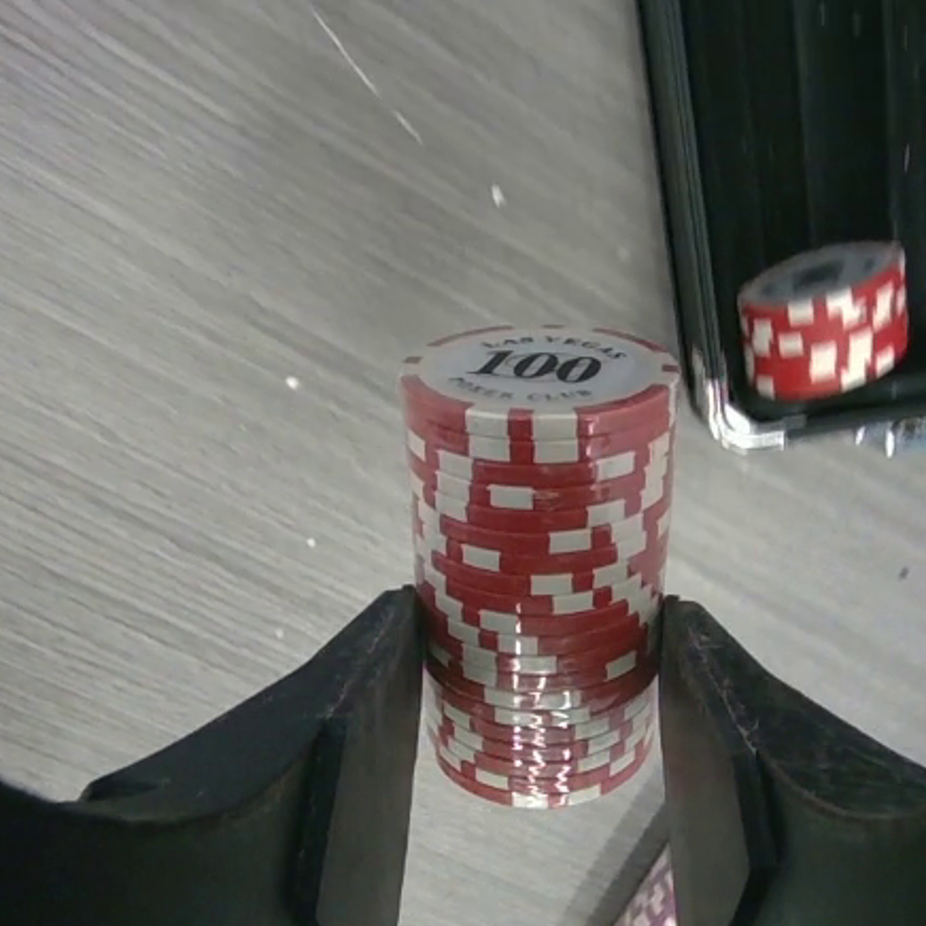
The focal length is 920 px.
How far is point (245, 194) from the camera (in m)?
0.230
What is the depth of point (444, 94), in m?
0.227
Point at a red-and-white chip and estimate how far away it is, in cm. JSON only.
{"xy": [822, 309], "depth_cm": 20.6}
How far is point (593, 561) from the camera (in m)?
0.126
